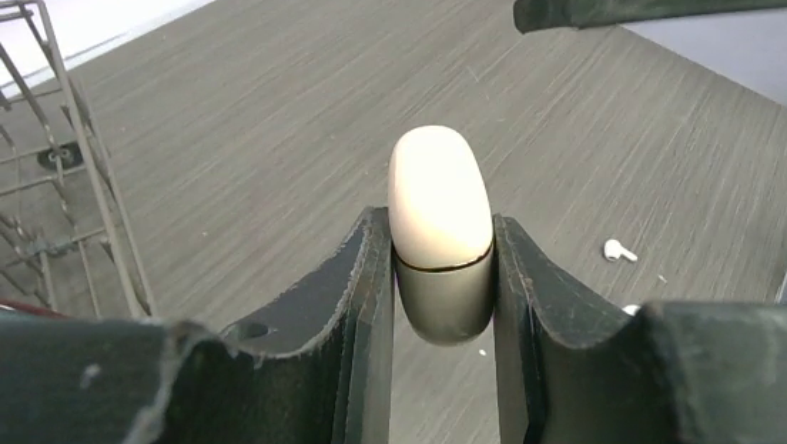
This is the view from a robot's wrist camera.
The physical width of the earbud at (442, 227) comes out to 2.2 cm.
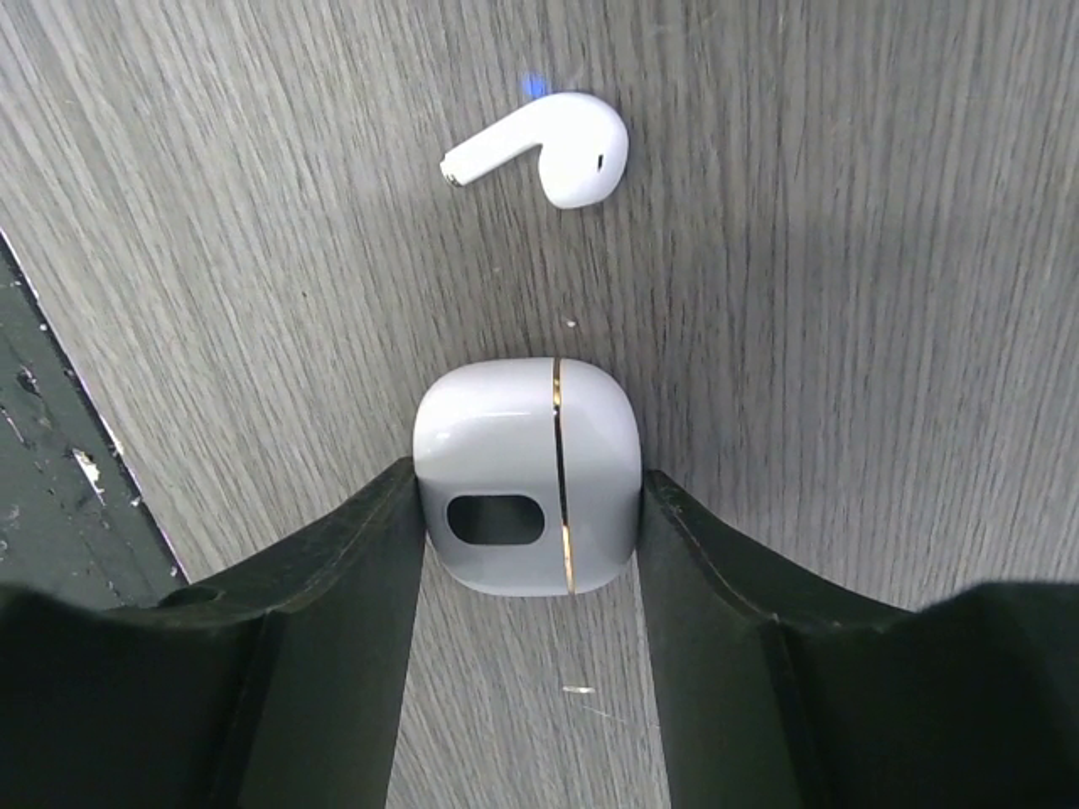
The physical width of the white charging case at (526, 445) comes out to 4.4 cm.
